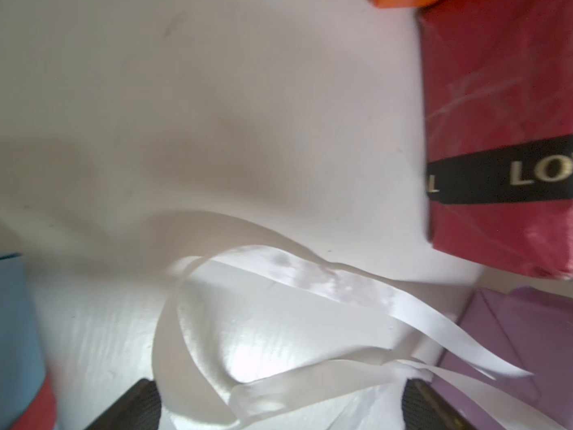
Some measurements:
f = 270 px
Operator: Does the white ribbon located at (294, 282) lie closer than 1 inch to the tips of the claw?
A. No
B. Yes
Robot: A.
